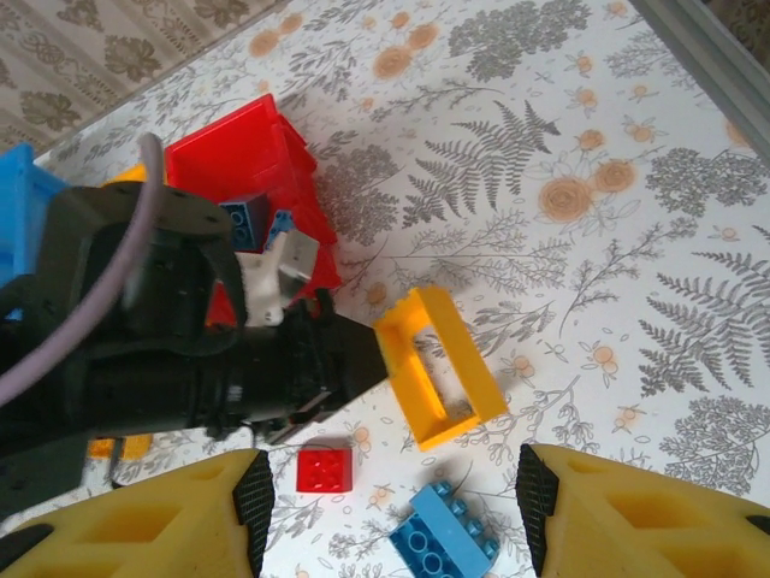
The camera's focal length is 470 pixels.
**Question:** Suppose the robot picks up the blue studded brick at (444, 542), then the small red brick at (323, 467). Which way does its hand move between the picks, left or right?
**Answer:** left

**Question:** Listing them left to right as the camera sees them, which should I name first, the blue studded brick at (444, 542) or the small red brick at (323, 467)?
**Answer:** the small red brick

